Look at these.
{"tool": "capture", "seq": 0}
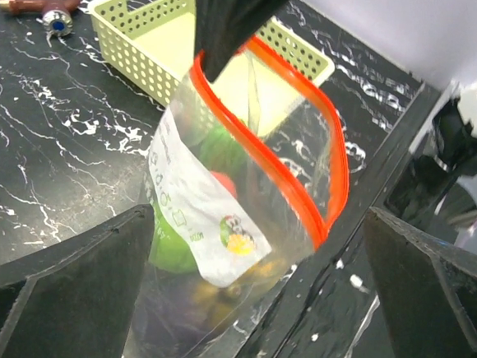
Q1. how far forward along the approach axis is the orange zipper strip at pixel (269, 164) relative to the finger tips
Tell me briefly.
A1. 3.7 cm along the approach axis.

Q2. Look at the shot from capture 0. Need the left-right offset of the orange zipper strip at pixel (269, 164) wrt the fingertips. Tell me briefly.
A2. Best guess: 0.6 cm right.

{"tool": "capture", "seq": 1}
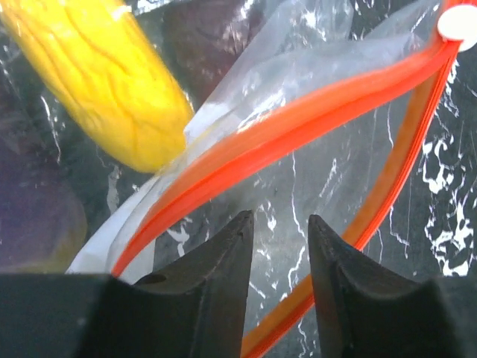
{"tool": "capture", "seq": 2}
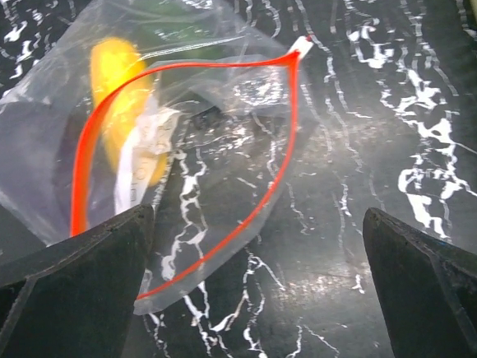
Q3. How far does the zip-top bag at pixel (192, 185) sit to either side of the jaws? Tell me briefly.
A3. 5.7 cm left, roughly.

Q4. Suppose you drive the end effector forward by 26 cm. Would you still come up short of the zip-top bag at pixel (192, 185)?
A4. No.

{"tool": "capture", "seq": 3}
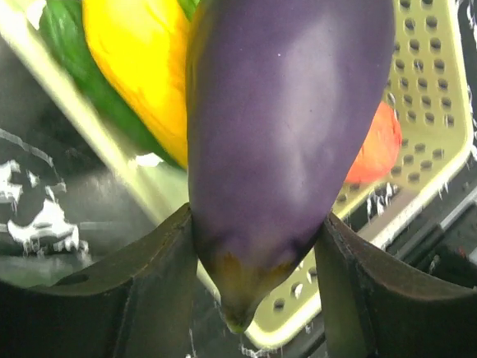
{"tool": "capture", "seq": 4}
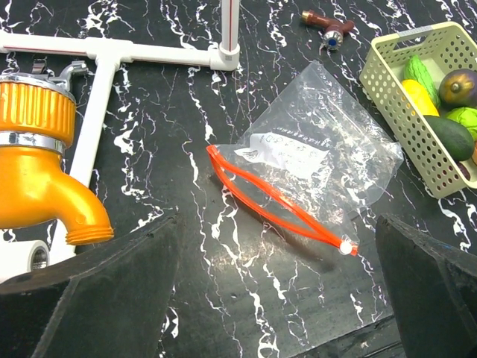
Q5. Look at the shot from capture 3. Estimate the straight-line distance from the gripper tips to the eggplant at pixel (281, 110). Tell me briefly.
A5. My estimate: 5.8 cm.

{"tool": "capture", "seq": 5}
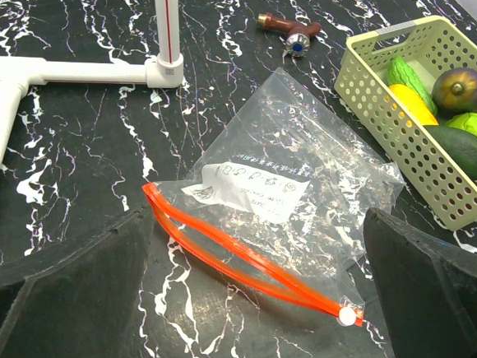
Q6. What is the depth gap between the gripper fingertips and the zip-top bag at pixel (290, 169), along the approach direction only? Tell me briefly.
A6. The zip-top bag at pixel (290, 169) is 14.7 cm ahead.

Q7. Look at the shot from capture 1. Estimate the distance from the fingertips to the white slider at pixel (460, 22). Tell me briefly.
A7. I estimate 10.7 cm.

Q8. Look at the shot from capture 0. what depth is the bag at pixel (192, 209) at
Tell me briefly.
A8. Around 21.6 cm.

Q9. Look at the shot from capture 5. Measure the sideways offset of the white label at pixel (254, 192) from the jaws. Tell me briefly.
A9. 0.6 cm left, approximately.

